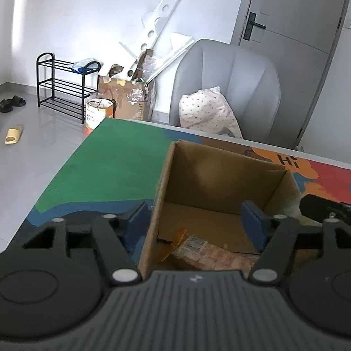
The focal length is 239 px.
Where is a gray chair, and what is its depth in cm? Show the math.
Location: (226, 88)
Endpoints: (174, 79), (281, 100)
Apparent span = sqrt((281 - 174)**2 + (100 - 79)**2) = 109 px
True span ~ 45.9 cm
Depth = focal length * true span / apparent span = 239 * 45.9 / 109 = 100.6 cm
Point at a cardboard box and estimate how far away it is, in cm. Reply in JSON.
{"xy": [216, 177], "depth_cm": 30.0}
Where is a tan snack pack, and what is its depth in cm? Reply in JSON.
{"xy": [207, 254], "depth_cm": 22.3}
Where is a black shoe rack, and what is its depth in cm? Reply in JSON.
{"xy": [64, 88], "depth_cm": 197.1}
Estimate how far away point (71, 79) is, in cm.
193.0
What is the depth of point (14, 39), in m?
1.744
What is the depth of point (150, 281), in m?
0.056
